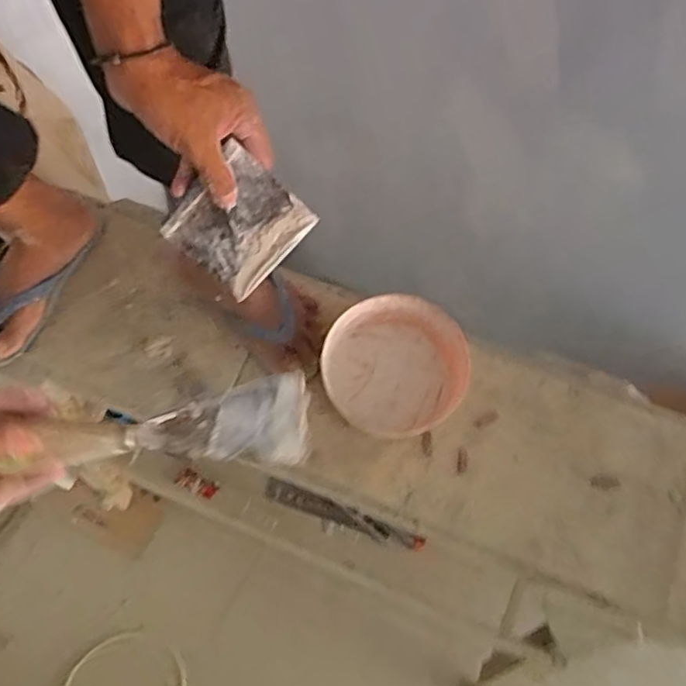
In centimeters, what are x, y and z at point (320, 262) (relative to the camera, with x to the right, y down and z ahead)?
(-5.5, -20.1, 147.3)

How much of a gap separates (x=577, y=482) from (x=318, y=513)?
114.8cm

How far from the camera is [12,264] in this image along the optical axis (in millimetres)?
757

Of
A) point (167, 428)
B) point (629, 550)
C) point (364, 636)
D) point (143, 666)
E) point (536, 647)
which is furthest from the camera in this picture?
point (364, 636)

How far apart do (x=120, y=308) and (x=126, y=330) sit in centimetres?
3.5

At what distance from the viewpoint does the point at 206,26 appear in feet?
1.592

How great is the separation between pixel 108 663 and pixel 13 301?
1.311 metres

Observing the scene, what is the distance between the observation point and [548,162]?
108.0 centimetres

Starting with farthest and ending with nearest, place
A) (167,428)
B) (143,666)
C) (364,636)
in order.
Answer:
1. (364,636)
2. (143,666)
3. (167,428)

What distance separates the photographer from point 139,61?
38.2cm

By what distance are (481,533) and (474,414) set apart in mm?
149

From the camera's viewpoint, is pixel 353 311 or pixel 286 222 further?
pixel 353 311

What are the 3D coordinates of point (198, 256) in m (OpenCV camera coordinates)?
(-0.119, -0.071, 0.486)

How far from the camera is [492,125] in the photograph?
1.129 m

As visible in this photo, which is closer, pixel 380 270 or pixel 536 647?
pixel 536 647

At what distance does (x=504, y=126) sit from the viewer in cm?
111.6

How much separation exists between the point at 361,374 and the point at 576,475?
0.299 m

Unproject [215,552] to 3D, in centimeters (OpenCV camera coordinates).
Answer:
(-41.0, 67.5, 186.9)

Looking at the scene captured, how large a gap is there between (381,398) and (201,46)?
1.473ft

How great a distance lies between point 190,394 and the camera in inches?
29.54

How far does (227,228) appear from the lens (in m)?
0.477

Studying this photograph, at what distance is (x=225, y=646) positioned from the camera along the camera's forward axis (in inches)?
67.52

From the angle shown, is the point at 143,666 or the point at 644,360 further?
the point at 143,666
